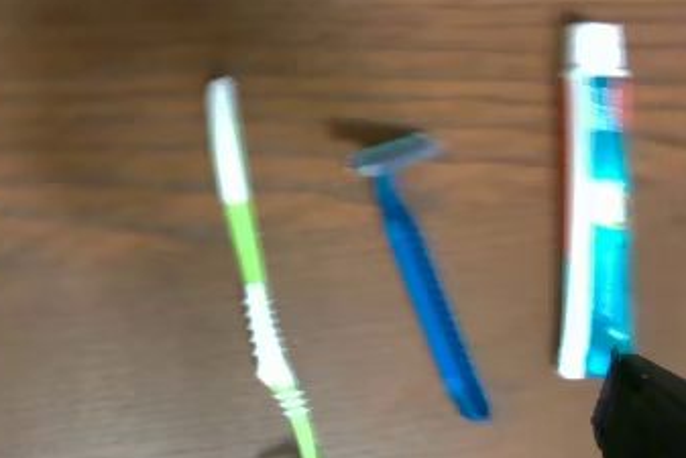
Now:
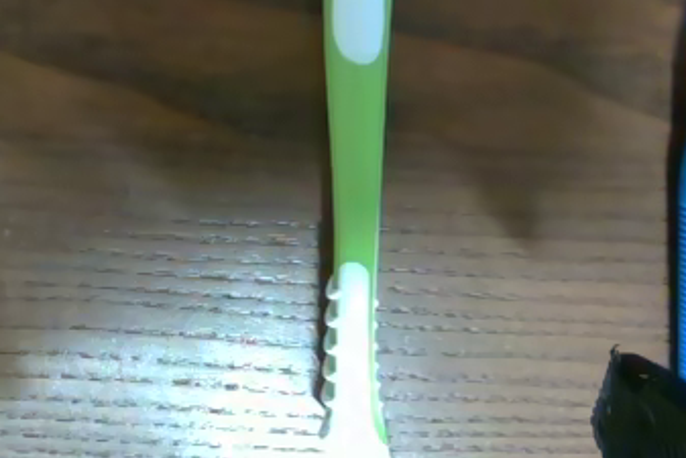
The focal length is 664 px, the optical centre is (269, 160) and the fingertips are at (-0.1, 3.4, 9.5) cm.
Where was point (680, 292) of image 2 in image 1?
[406, 282]
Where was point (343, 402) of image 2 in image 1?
[260, 350]
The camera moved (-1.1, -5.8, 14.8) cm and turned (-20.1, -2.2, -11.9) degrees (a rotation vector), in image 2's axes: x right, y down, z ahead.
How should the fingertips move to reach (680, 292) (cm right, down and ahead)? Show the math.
Match in image 1: (406, 282)
Lens distortion: small
Without the rotation = (406, 282) rotated by (20.1, 2.2, 11.9) degrees = (428, 77)
Parallax in x = 428 - 680 = -252 px
Pixels from centre = 428 - 269 = 159 px
Depth = (focal length * move right - pixels from centre * move ahead) / parallax = (664 * (-1.1) - 159 * 14.8) / (-252) = (-730.4 - 2353.2) / (-252) = -3083.6 / (-252) = 12.2 cm
Right of the camera ≈ 7.7 cm
Down from the camera ≈ 2.5 cm
From the fingertips = (right, down, depth) - fingertips = (7.7, 2.5, 12.2) - (-0.1, 3.4, 9.5) = (7.8, -0.9, 2.7) cm
Is that point where the fingertips would close? no
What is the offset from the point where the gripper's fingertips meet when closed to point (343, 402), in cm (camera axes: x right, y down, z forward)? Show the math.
Match in image 1: (260, 350)
Lens distortion: small
Without the rotation = (260, 350) rotated by (20.1, 2.2, 11.9) degrees = (272, 111)
Parallax in y = 111 - 402 = -291 px
Pixels from centre = 111 - 160 = -49 px
Depth = (focal length * move down - pixels from centre * move ahead) / parallax = (664 * (-5.8) - (-49) * 14.8) / (-291) = (-3851.2 - (-725.2)) / (-291) = -3126 / (-291) = 10.7 cm
Right of the camera = (x - centre x) * depth / focal length = (343 - 269) * 10.7 / 664 = 1.2 cm
Down from the camera = (y - centre y) * depth / focal length = (402 - 160) * 10.7 / 664 = 3.9 cm
From the fingertips = (right, down, depth) - fingertips = (1.2, 3.9, 10.7) - (-0.1, 3.4, 9.5) = (1.3, 0.5, 1.2) cm
Is that point where the fingertips would close? maybe
